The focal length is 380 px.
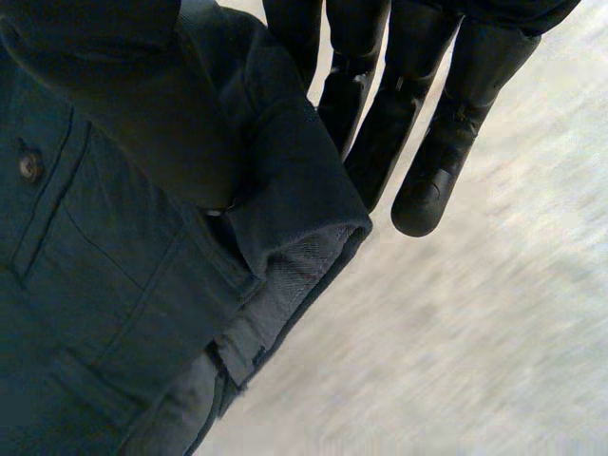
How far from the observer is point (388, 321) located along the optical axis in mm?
514

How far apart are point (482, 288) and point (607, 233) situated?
174 mm

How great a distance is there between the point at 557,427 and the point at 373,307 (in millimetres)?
252

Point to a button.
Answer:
(31, 168)

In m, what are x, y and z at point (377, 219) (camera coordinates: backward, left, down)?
(-0.554, -0.113, -0.007)

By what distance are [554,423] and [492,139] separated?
14.87 inches

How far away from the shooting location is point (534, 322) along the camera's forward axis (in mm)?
474

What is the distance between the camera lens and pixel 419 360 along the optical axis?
0.492m

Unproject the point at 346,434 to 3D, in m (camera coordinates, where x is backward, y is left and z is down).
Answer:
(-0.488, -0.060, 0.275)

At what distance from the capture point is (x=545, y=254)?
0.492m

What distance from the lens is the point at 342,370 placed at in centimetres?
51.0

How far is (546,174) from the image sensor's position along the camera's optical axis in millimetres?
517

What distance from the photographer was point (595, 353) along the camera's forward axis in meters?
0.452

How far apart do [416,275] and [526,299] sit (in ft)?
0.461

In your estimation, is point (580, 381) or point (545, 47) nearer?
point (580, 381)

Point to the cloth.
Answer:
[286, 257]

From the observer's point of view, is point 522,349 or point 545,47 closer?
point 522,349

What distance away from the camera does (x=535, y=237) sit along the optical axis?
49.9cm
